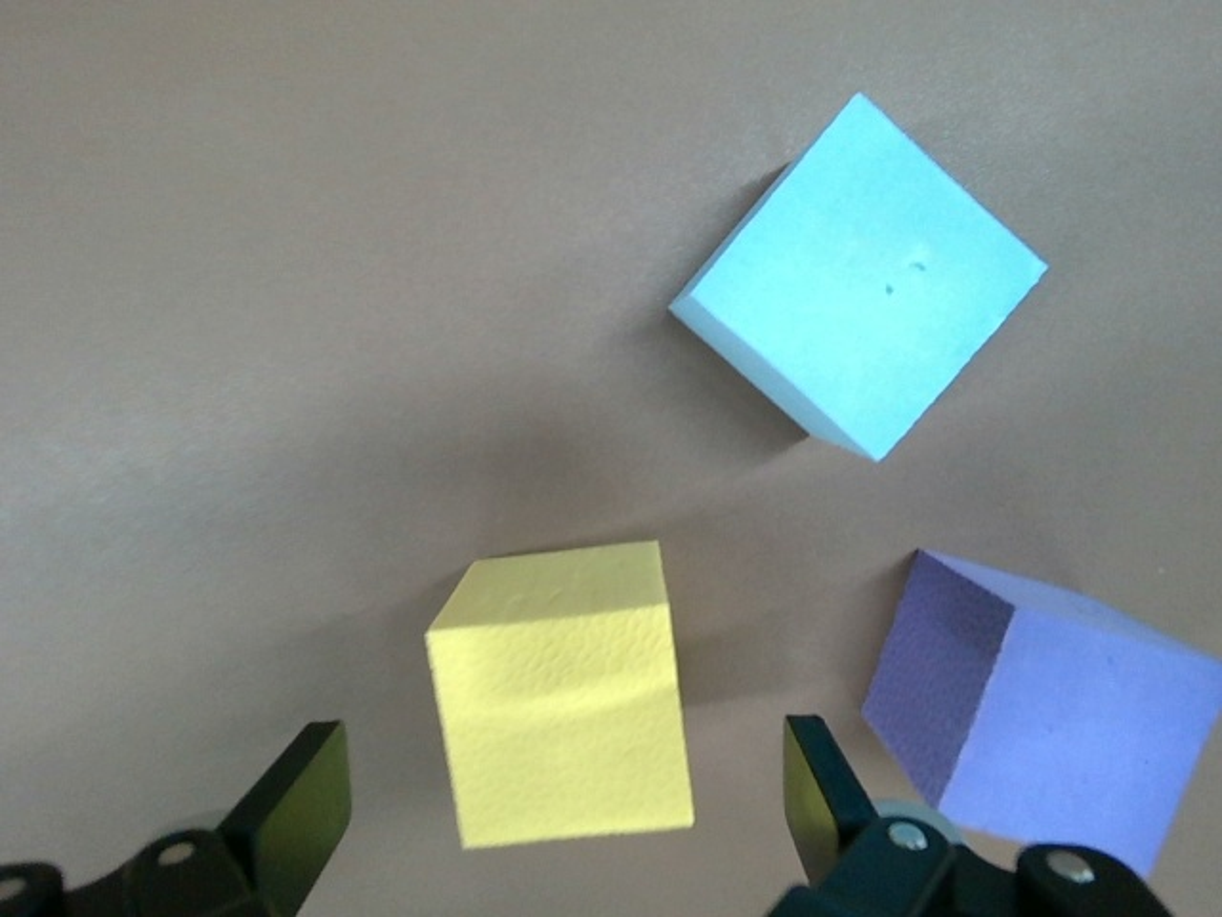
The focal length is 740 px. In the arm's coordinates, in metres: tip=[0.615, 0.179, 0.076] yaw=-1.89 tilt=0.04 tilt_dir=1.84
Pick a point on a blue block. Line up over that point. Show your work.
Blue block: at (1041, 715)
Spot straight below the gripper: (573, 696)
Gap right in the picture ≈ 0.119 m
Gap up in the picture ≈ -0.008 m
Picture right, in the arm's axes = (cos(yaw), sin(yaw)) = (cos(-1.89), sin(-1.89)) = (-0.314, -0.949)
Picture up, in the arm's axes = (-sin(yaw), cos(yaw)) = (0.949, -0.314)
Move = gap right × picture right + gap up × picture up = 0.119 × (-0.314, -0.949) + (-0.008) × (0.949, -0.314) = (-0.045, -0.110) m
Target = tip + move = (0.615, 0.179) + (-0.045, -0.110) = (0.570, 0.069) m
Distance to move = √((-0.045)² + (-0.110)²) = 0.119 m
Lined up to begin with (within 0.02 m)? 0.119 ≥ 0.02, so no
